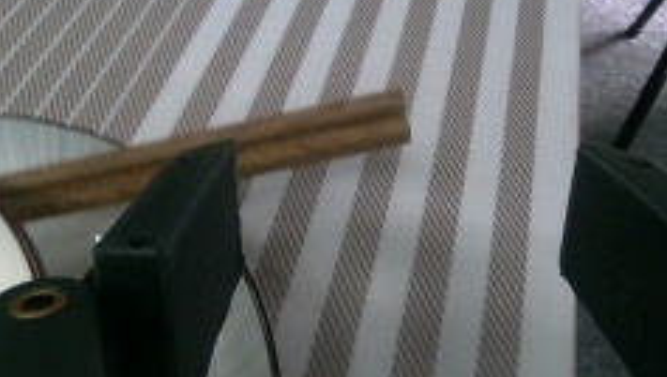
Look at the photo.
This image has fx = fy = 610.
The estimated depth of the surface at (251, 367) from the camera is 13.6 centimeters.
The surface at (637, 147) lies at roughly 99.9 centimeters from the camera.
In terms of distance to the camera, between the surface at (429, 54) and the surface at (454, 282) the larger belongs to the surface at (429, 54).
